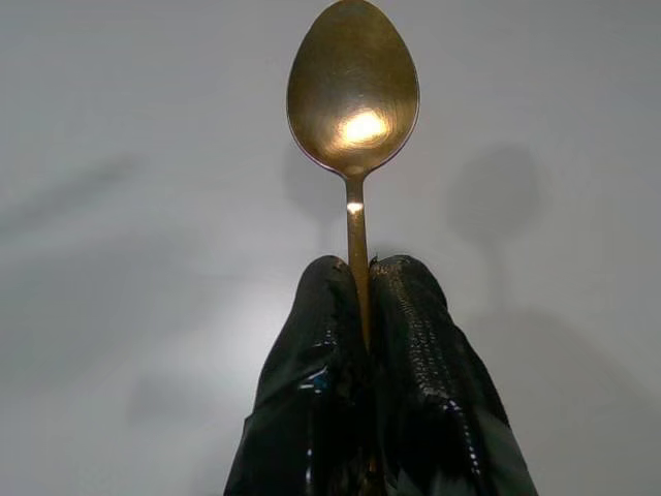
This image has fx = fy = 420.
What depth does the camera see the spot at (401, 392) at, in m?
0.064 m

Looking at this photo, would you say the spot at (387, 303) is nearer to the camera than the spot at (332, 86)? (Y/N)
Y

How far does the camera sit from the spot at (388, 49), in m?
0.120 m

Give me the range from the camera to the spot at (243, 460). I need it in m.
0.061 m

Of the spot at (246, 452) and the spot at (352, 50), which lies nearer to the camera?
the spot at (246, 452)

